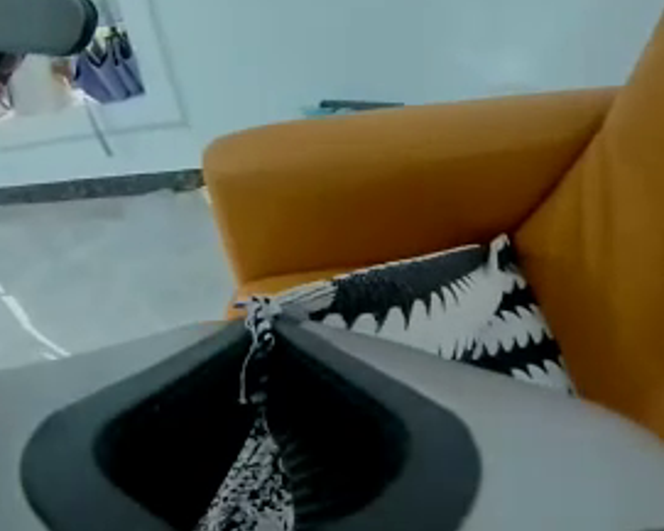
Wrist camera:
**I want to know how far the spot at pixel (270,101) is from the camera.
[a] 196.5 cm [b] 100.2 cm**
b

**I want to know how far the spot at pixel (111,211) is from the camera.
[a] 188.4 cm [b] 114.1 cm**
b

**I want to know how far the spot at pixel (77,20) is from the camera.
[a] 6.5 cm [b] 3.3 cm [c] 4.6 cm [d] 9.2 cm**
d

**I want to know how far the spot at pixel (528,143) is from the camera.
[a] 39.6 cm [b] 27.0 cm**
a

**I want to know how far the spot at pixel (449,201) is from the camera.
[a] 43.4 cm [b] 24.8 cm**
a

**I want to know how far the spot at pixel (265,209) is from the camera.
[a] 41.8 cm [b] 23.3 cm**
a

